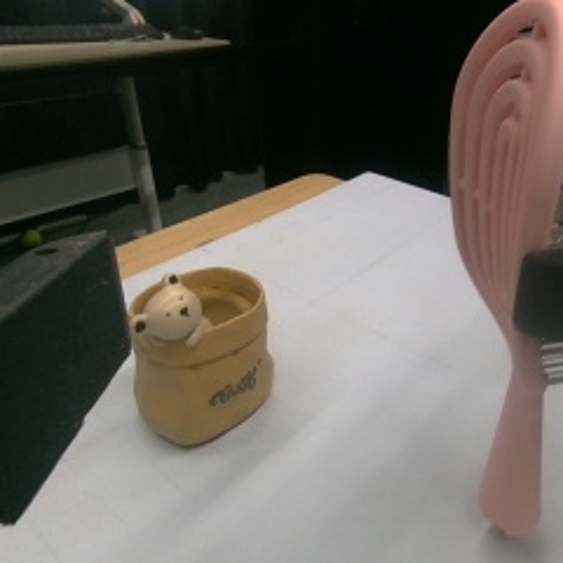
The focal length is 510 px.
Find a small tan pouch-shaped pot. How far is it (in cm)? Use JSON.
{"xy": [202, 381], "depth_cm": 27.7}
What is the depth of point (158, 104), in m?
2.111
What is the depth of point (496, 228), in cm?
15.7
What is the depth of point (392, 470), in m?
0.289
